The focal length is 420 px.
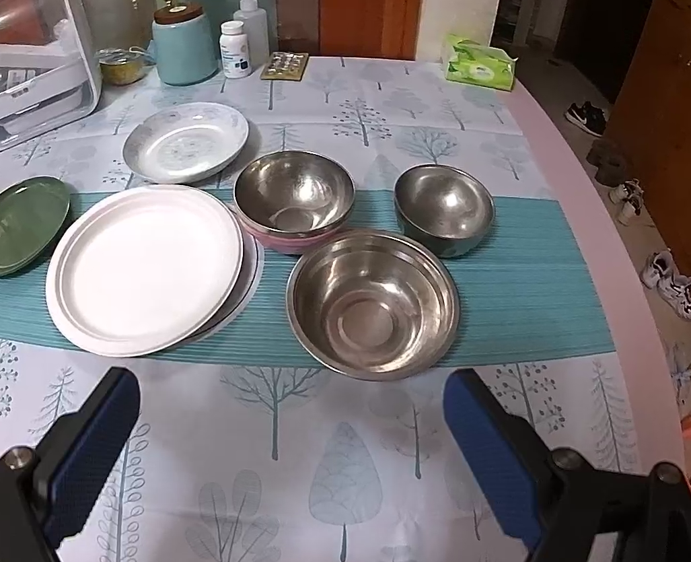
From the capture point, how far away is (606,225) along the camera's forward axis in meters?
0.50

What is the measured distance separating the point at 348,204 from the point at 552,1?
131.82 inches

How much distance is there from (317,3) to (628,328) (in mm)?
747

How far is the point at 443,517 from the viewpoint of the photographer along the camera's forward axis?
296 mm

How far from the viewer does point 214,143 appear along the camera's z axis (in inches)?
20.70

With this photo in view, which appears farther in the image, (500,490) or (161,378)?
(161,378)

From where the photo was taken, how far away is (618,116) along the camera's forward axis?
1734 millimetres

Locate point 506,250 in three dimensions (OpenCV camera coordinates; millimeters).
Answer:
(192, -34, 462)

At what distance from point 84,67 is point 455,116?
617 mm

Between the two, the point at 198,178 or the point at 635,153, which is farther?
the point at 635,153

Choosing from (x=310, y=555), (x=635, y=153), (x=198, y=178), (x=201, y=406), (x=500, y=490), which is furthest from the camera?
(x=635, y=153)

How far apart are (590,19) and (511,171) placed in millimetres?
2925

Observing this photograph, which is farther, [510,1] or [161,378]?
[510,1]

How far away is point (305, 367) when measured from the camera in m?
0.37

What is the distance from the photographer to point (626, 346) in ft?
1.30

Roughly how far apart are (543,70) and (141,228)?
2.99 meters

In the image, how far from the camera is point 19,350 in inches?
13.14

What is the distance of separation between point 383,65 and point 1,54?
684 millimetres

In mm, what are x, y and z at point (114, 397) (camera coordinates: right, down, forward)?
(-61, 32, 95)

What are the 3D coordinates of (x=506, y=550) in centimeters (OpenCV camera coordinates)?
(14.5, 23.0, 27.7)

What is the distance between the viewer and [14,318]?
1.160 feet

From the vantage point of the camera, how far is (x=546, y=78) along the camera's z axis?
2.37 m

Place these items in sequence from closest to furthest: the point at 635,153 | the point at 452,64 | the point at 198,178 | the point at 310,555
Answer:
the point at 310,555, the point at 198,178, the point at 452,64, the point at 635,153
